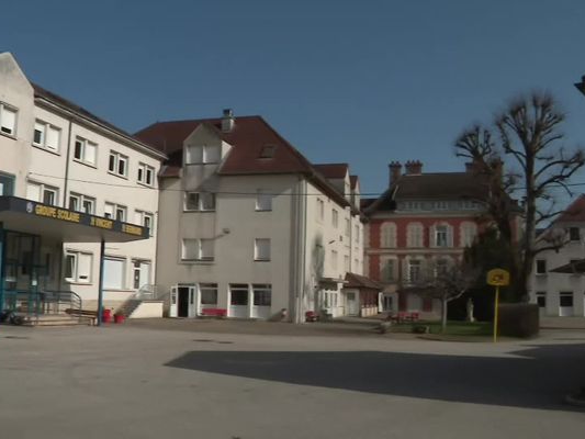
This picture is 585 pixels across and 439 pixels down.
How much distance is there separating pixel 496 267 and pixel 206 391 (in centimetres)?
4160

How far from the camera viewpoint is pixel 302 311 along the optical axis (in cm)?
4095

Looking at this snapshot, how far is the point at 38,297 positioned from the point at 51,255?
4.35 meters

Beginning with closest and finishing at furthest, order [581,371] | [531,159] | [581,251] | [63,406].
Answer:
[63,406]
[581,371]
[531,159]
[581,251]

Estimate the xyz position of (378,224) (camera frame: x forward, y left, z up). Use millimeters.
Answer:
(68340, -8418, -486)

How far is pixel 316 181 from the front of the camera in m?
44.1

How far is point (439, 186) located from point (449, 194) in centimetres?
237

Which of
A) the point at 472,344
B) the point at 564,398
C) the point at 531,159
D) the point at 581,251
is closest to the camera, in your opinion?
the point at 564,398

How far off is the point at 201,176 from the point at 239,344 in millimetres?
21196

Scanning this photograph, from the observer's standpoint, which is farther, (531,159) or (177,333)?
(531,159)

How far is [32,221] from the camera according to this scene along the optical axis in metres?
25.1

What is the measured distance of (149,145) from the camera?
142ft

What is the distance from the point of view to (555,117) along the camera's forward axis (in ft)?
122

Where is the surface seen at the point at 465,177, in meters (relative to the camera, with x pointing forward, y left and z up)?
(69.24, -17.26, 4.21)

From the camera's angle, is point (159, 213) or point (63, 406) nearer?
point (63, 406)

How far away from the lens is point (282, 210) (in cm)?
4175

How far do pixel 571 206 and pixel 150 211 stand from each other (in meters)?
42.8

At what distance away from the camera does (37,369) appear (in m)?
13.7

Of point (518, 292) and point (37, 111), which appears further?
point (518, 292)

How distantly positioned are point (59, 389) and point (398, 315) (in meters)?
34.9

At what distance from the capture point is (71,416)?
896cm

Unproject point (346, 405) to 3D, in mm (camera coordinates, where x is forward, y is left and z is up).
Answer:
(10540, -816, -2824)

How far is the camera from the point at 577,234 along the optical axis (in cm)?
6660
